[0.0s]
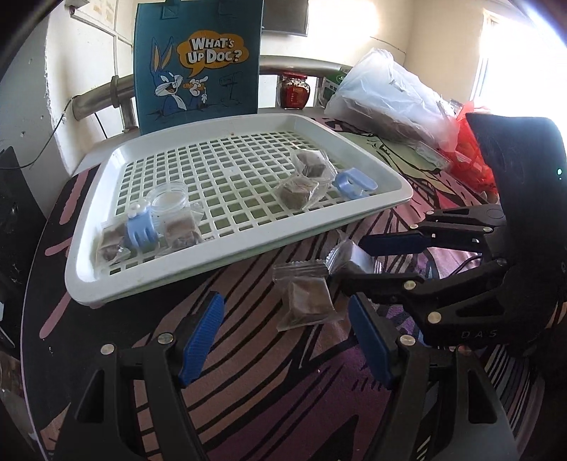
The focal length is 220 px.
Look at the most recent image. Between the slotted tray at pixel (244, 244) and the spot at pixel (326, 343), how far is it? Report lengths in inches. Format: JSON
{"answer_in": 3.1}

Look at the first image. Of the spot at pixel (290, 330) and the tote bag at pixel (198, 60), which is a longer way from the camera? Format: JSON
{"answer": "tote bag at pixel (198, 60)"}

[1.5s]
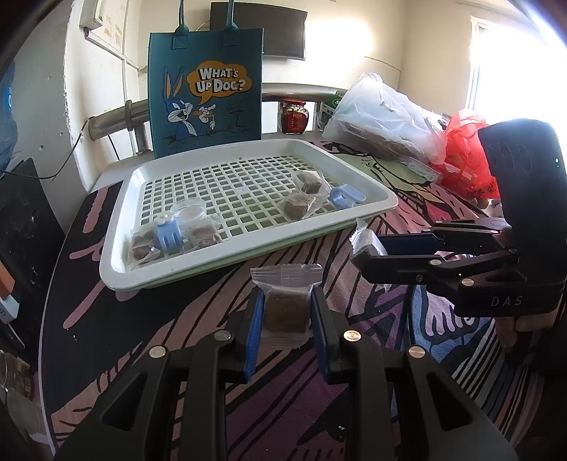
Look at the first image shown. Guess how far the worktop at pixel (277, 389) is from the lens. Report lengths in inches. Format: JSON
{"answer_in": 4.0}

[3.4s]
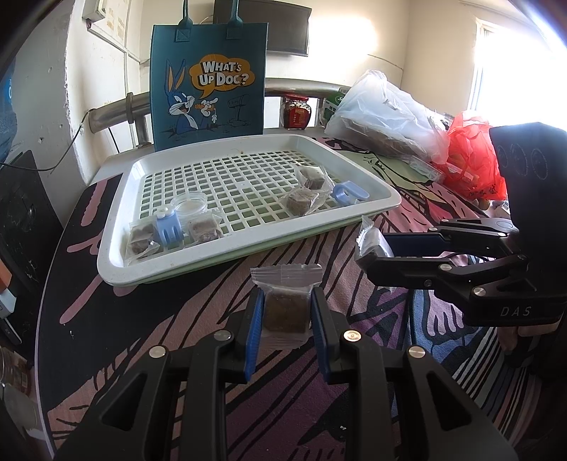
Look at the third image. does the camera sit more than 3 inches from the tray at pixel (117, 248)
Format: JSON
{"answer": true}

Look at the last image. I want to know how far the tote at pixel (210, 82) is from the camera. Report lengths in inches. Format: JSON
{"answer_in": 14.0}

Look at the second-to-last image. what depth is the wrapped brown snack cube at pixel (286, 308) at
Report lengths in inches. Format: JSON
{"answer_in": 4.3}

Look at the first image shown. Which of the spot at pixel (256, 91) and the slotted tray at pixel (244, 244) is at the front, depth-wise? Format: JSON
{"answer": "slotted tray at pixel (244, 244)"}

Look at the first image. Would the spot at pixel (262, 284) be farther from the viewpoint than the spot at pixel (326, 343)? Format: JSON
{"answer": true}

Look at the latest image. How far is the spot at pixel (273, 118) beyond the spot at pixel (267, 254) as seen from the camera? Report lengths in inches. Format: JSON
{"answer_in": 47.8}

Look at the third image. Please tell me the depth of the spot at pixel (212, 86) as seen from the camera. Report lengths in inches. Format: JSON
{"answer_in": 14.4}

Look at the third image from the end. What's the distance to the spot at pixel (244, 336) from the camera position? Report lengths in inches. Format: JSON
{"answer_in": 4.8}

